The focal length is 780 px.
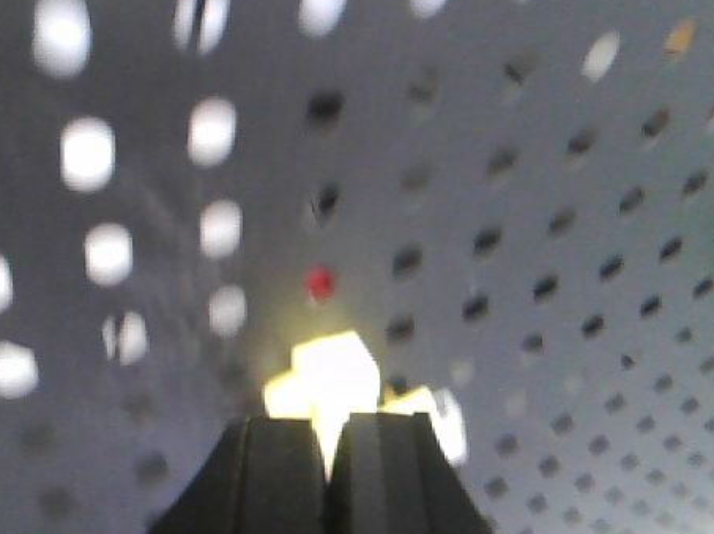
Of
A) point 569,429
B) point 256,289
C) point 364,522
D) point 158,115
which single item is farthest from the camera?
point 569,429

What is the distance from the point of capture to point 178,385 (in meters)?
0.139

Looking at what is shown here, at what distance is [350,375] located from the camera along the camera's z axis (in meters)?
0.136

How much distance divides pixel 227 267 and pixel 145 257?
14 mm

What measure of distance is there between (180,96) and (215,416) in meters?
0.065

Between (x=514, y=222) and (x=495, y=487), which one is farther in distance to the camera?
(x=495, y=487)

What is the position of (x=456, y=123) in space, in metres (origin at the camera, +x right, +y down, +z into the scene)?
(0.016, -0.024, 0.129)

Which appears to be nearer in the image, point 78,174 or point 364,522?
point 364,522

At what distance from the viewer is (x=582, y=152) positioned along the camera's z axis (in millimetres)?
145

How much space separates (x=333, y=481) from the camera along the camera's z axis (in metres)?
0.094

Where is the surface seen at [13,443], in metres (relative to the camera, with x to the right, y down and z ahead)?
(-0.057, 0.029, 0.128)

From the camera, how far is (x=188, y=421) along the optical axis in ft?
0.473

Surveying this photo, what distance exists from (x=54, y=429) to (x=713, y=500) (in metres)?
0.227

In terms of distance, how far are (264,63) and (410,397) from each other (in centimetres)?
8.1

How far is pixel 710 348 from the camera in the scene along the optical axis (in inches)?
8.19

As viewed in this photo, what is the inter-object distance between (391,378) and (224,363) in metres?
0.037

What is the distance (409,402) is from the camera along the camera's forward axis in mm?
162

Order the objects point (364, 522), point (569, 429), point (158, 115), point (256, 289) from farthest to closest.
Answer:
point (569, 429) → point (256, 289) → point (158, 115) → point (364, 522)

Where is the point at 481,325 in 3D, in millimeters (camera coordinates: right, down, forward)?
(26, 12, 162)

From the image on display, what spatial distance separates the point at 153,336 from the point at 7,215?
1.30 inches

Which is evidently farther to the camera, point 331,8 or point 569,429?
point 569,429

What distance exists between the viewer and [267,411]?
0.150m

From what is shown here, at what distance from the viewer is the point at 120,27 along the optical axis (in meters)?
0.100
